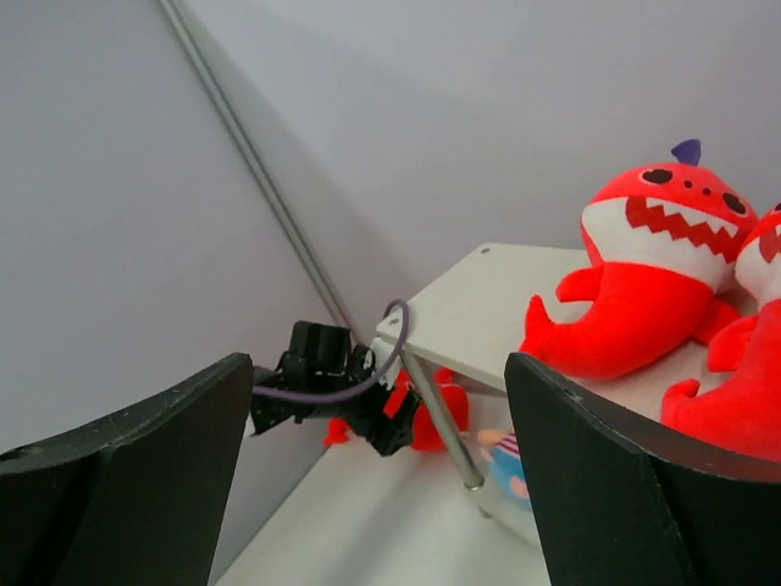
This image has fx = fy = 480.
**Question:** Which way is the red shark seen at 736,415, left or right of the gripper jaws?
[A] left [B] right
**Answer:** B

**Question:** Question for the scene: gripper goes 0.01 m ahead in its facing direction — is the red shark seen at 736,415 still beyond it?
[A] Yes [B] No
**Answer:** A

